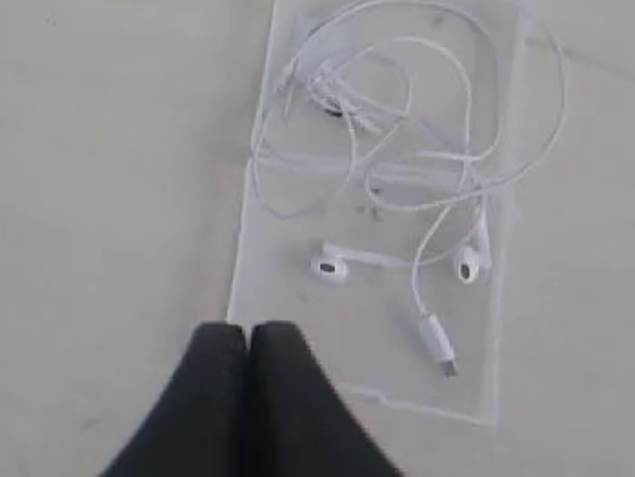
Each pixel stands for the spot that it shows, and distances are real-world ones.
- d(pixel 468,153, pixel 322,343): 0.102 metres
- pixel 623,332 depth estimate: 0.378 metres
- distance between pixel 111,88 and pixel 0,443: 0.163 metres
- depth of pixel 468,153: 0.391 metres
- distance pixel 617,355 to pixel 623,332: 0.010 metres
